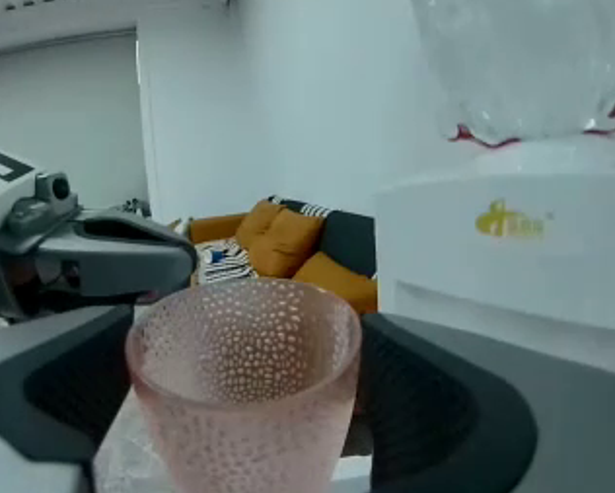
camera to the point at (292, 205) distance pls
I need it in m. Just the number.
1.78
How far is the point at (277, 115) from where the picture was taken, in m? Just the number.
1.84
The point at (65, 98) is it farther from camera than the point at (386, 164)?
yes
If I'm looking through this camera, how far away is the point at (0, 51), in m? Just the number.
1.71
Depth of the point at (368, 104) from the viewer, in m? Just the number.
0.96
